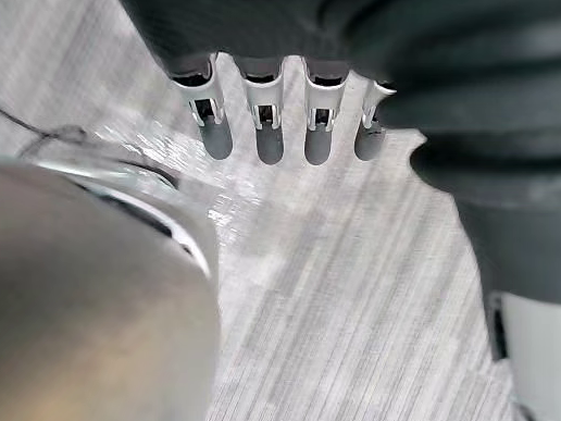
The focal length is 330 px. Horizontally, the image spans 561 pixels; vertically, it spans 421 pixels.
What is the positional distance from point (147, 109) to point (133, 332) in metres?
0.49

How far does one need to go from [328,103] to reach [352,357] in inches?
22.32

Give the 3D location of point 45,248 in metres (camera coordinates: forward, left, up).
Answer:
(0.111, 0.076, -0.012)

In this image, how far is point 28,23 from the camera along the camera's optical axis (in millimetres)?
511

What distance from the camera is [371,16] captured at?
53mm

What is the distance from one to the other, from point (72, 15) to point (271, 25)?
599mm

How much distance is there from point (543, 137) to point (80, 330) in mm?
122

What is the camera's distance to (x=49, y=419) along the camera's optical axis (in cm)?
8.6

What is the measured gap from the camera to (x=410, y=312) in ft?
1.98

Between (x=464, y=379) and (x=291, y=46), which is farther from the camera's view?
(x=464, y=379)

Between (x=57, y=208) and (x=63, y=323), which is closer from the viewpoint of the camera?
(x=63, y=323)

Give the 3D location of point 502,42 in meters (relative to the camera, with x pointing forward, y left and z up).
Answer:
(0.042, -0.030, 0.022)

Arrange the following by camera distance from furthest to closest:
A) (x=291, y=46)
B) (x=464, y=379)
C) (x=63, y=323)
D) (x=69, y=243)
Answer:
1. (x=464, y=379)
2. (x=69, y=243)
3. (x=63, y=323)
4. (x=291, y=46)

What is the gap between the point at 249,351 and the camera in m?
0.57

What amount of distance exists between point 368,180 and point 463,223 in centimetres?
53.1

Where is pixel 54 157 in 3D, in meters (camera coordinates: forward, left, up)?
(0.522, 0.341, 0.081)

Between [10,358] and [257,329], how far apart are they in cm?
51.5

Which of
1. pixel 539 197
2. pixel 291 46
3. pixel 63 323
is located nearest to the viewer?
pixel 539 197

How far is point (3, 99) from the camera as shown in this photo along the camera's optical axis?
1.681 ft

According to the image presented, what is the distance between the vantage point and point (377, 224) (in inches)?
22.89

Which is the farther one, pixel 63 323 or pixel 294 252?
pixel 294 252

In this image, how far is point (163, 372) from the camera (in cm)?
12.8

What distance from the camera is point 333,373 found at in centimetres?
59.3
